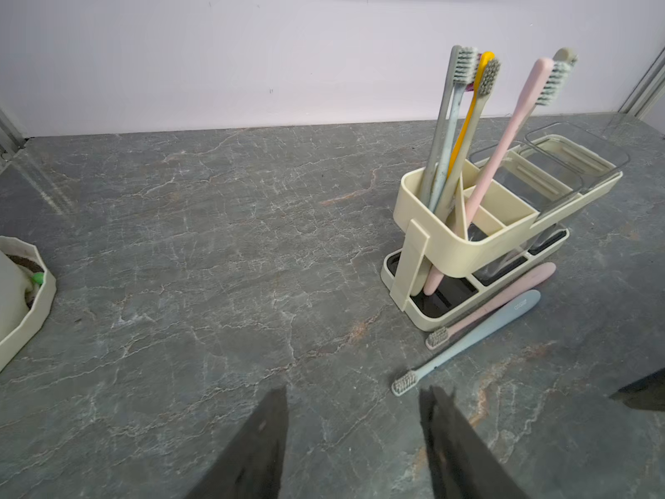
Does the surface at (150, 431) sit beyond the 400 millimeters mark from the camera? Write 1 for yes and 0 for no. 0
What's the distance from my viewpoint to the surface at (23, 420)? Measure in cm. Roughly 21.9 centimeters from the viewpoint.
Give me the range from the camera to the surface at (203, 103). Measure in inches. Estimated at 18.7 inches.
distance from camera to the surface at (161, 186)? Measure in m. I'd say 0.379 meters.
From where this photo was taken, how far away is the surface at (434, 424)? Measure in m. Looks like 0.094 meters.
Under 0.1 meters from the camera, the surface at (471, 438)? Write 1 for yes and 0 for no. 1
